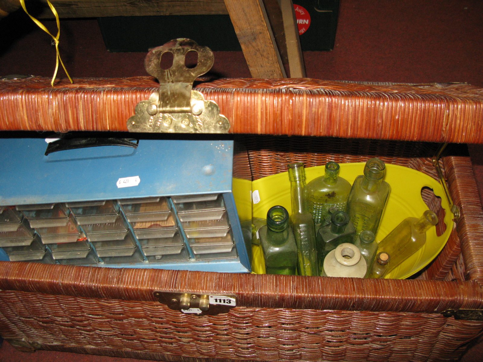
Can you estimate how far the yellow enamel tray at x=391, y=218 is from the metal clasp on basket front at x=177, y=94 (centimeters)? 45.3 cm
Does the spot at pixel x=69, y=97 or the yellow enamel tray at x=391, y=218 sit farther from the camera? The yellow enamel tray at x=391, y=218
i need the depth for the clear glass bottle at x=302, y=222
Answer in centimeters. 64.5 cm
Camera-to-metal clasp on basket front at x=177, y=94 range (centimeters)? 48.0 cm
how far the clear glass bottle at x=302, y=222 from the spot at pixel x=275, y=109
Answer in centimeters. 23.4 cm
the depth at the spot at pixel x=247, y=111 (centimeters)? 48.3 cm
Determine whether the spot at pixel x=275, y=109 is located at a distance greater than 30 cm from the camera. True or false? True
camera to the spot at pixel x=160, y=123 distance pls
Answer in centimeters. 48.6 cm
